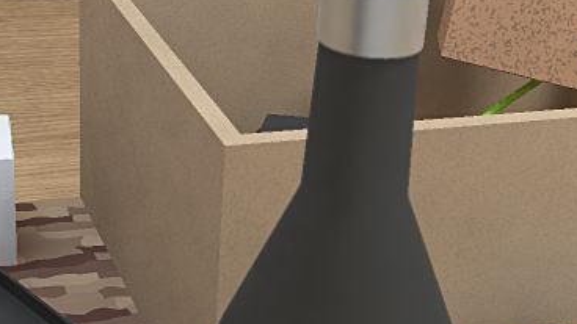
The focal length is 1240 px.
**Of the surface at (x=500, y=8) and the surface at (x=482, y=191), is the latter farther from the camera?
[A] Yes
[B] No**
B

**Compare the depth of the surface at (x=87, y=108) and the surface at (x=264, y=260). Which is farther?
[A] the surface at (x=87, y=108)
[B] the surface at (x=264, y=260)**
A

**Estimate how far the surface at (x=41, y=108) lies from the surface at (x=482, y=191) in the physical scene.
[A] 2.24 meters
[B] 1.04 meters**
A

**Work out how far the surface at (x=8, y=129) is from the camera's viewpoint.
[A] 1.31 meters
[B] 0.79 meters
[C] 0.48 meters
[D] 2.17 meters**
B

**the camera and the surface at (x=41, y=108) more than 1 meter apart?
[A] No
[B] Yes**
B

